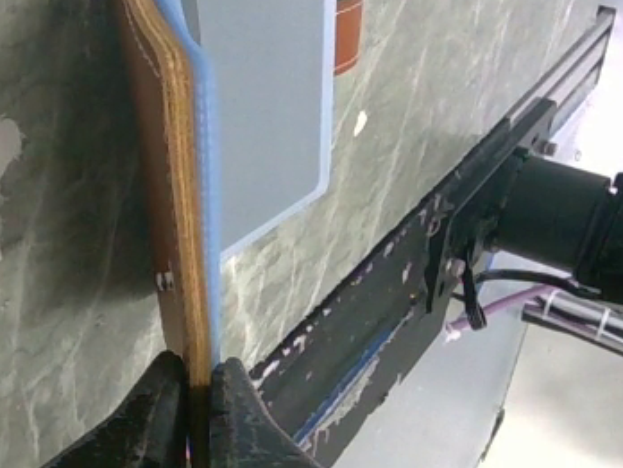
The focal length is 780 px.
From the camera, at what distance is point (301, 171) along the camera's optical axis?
23.9cm

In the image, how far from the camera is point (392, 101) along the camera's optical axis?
1.065ft

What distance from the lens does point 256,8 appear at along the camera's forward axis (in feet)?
0.625

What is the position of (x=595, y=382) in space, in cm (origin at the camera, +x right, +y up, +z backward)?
(37.5, -19.9, -106.0)

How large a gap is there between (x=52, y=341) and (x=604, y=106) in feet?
2.230

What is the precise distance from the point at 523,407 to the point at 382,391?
74.9cm

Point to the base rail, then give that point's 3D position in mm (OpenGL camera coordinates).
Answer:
(357, 343), at (22, -54, -386)

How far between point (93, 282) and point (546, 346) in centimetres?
95.5

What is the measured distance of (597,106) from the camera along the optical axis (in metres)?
0.760

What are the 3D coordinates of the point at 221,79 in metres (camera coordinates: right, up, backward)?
(-0.023, 0.038, -0.191)

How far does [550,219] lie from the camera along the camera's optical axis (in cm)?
47.4

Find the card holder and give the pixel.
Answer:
[160,110]

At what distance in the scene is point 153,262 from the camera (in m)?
0.207

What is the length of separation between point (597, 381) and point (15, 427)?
998 millimetres

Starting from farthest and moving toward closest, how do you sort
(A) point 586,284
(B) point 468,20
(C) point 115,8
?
(A) point 586,284 > (B) point 468,20 > (C) point 115,8

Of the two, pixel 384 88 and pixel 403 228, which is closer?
pixel 384 88

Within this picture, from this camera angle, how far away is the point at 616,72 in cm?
73.5

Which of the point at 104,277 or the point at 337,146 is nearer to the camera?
the point at 104,277

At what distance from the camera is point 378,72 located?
303 millimetres
